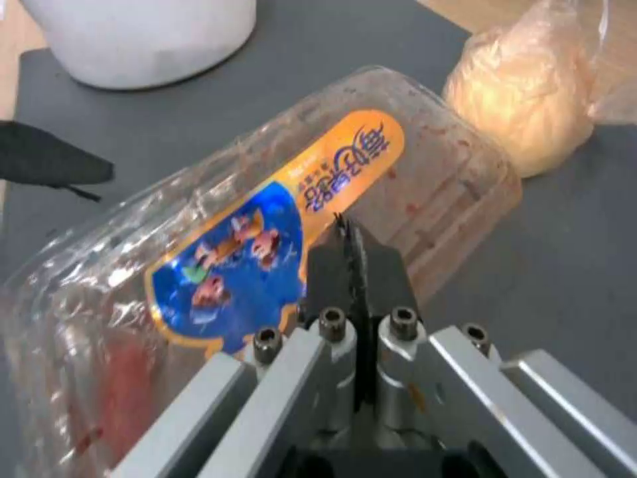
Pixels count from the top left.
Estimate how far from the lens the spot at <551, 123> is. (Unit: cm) 18.4 centimeters
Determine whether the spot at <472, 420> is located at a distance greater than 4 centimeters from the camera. yes
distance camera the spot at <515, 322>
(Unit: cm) 15.0 centimeters
